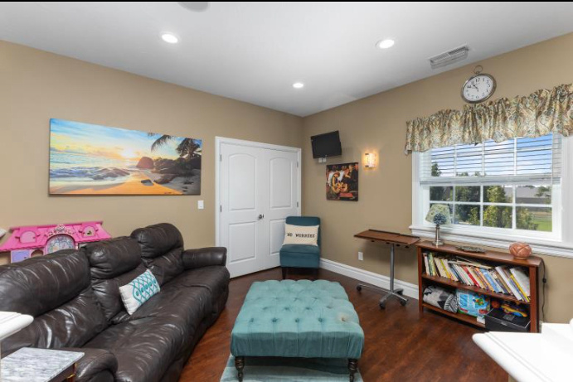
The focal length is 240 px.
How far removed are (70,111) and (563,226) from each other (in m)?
4.60

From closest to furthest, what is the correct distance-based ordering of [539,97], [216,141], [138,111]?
[539,97]
[138,111]
[216,141]

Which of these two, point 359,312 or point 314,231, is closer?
point 359,312

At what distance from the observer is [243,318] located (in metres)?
1.75

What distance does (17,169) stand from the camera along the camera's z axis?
2166 mm

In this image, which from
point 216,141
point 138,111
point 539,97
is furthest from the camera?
point 216,141

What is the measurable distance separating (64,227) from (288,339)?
2.33 metres

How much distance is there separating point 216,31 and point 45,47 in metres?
1.66

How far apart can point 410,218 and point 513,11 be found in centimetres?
263

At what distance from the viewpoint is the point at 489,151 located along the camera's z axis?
2477mm

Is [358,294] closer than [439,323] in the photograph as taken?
No

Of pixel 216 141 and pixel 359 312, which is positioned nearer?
pixel 359 312

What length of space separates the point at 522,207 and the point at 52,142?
177 inches

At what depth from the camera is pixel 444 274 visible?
2500 mm

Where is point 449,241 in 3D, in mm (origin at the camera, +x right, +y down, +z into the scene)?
(1784, 555, 2666)

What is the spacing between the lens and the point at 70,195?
2.40 meters

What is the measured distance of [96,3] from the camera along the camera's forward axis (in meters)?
0.52

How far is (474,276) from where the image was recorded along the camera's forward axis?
2.29m

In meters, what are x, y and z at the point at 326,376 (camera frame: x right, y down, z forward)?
(0.28, 1.30, 1.70)

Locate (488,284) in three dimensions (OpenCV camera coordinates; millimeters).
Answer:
(1848, 856, 2219)

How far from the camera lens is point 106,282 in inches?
75.6

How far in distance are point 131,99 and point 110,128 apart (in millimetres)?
422

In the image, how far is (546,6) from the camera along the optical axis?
678 mm
